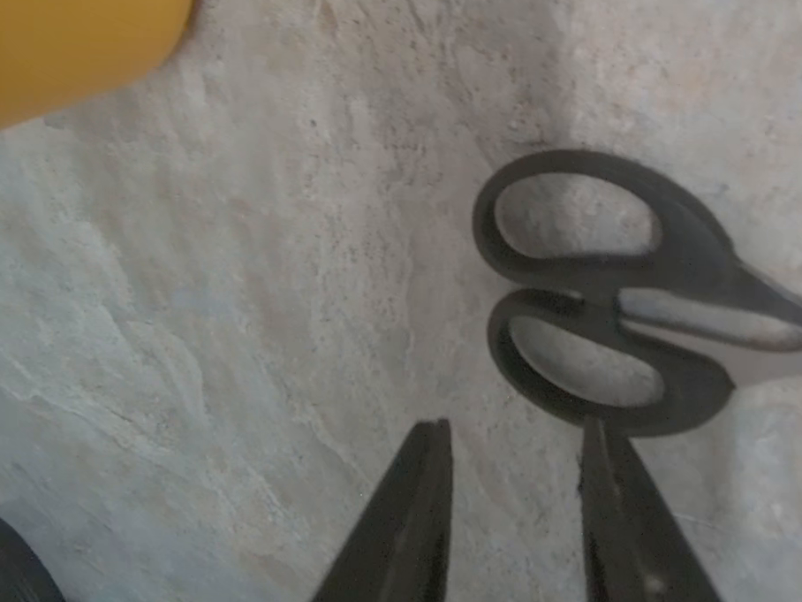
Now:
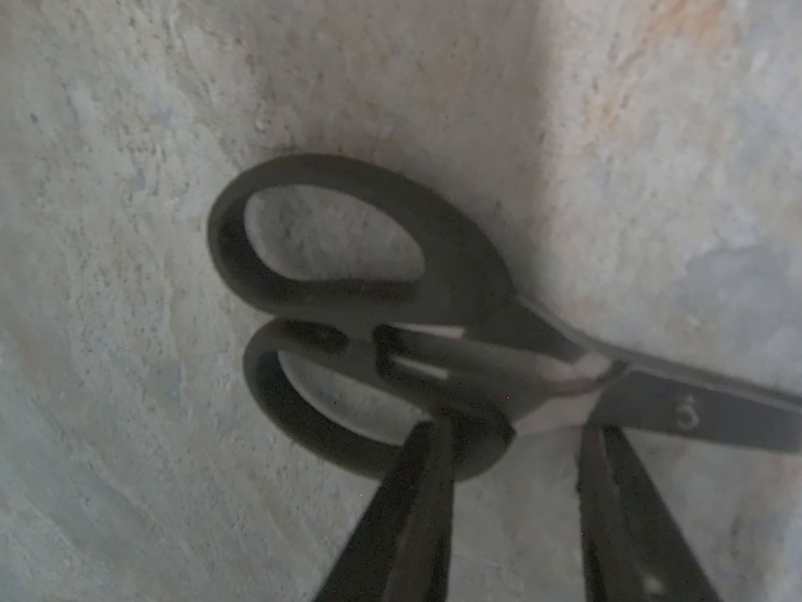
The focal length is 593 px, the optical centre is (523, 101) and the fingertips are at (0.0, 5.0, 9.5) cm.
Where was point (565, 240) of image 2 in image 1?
[786, 216]
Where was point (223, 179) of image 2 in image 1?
[476, 170]
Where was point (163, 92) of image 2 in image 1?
[432, 99]
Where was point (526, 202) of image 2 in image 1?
[751, 184]
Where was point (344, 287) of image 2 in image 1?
[584, 259]
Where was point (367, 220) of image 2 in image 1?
[602, 201]
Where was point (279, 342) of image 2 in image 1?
[521, 308]
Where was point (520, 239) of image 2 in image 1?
[743, 215]
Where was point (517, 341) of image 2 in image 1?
[740, 304]
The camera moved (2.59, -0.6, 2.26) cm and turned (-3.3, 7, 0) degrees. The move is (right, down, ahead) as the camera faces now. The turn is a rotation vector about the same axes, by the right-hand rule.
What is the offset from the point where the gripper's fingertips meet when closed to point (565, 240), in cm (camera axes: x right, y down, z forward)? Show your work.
In image 1: (786, 216)
Lens distortion: small
Corrected for the turn = (786, 216) rotated by (3.3, -7, 0) degrees = (701, 177)
Parallax in x = 701 - 565 = 136 px
Pixels from centre = 701 - 523 = 178 px
Depth = (focal length · move right - pixels from centre · move ahead) / parallax = (593 · 2.59 - 178 · 2.26) / 136 = (1535.87 - 402.28) / 136 = 1133.59 / 136 = 8.3 cm
Right of the camera ≈ 0.6 cm
Down from the camera ≈ 1.8 cm
Offset = (right, down, depth) - fingertips = (0.6, 1.8, 8.3) - (0.0, 5.0, 9.5) = (0.6, -3.2, -1.2) cm
Is that point where the fingertips would close? no
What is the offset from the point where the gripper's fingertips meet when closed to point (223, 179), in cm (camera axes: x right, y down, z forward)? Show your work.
In image 1: (476, 170)
Lens distortion: small
Corrected for the turn = (476, 170) rotated by (3.3, -7, 0) degrees = (402, 136)
Parallax in x = 402 - 223 = 179 px
Pixels from centre = 402 - 523 = -121 px
Depth = (focal length · move right - pixels from centre · move ahead) / parallax = (593 · 2.59 - (-121) · 2.26) / 179 = (1535.87 - (-273.46)) / 179 = 1809.33 / 179 = 10.1 cm
Right of the camera = (x - centre x) · depth / focal length = (223 - 523) · 10.1 / 593 = -5.1 cm
Down from the camera = (y - centre y) · depth / focal length = (179 - 101) · 10.1 / 593 = 1.3 cm
Offset = (right, down, depth) - fingertips = (-5.1, 1.3, 10.1) - (0.0, 5.0, 9.5) = (-5.1, -3.7, 0.6) cm
Is that point where the fingertips would close? no
